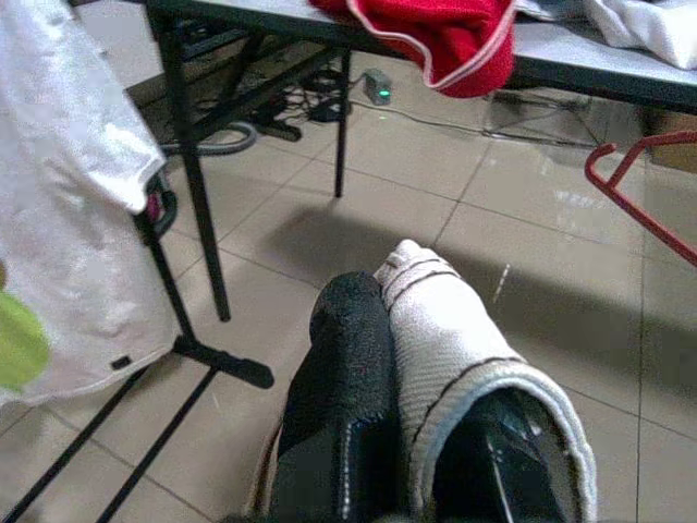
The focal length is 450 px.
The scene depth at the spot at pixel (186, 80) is 66.2 cm.
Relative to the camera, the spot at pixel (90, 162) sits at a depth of 46.1 cm.
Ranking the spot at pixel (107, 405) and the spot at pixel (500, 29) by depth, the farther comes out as the spot at pixel (107, 405).
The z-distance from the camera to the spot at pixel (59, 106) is 42.2 cm.
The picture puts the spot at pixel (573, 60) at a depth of 38.8 cm.
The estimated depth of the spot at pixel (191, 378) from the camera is 92.6 cm.
